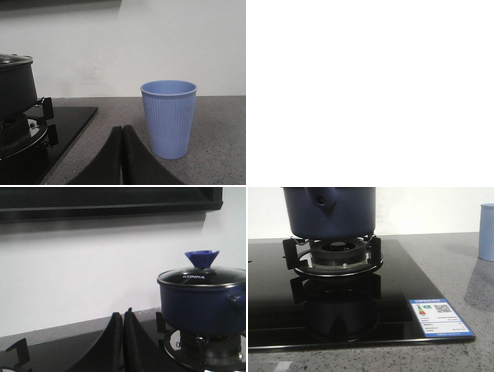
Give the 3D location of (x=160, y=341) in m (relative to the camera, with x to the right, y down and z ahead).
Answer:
(0.084, 0.159, 0.426)

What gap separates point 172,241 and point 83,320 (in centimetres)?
38.4

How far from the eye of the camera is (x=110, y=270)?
0.586 m

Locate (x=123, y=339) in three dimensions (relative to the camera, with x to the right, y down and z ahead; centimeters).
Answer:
(0.0, 3.4, 9.4)

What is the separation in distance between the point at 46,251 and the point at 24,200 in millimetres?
138

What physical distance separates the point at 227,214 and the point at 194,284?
50.2 centimetres

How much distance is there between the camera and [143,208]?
524mm

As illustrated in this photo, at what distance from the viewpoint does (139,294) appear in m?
0.621

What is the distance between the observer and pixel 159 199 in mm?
554

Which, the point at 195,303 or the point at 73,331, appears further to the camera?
the point at 73,331

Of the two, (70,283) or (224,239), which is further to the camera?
(224,239)

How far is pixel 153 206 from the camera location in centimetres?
53.0

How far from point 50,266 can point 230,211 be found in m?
0.631

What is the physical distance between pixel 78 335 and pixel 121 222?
345 millimetres

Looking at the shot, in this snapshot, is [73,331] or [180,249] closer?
[73,331]

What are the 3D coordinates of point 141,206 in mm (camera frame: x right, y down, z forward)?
(49, -178, 520)

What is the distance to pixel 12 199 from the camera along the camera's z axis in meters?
0.454

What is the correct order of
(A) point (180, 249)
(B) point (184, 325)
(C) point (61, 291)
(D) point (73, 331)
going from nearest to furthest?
(B) point (184, 325)
(D) point (73, 331)
(C) point (61, 291)
(A) point (180, 249)

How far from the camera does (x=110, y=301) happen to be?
59.9cm

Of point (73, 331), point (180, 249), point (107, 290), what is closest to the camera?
point (73, 331)

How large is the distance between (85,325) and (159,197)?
0.432 metres

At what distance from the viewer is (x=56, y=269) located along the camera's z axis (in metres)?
0.543

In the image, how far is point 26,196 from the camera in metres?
0.465
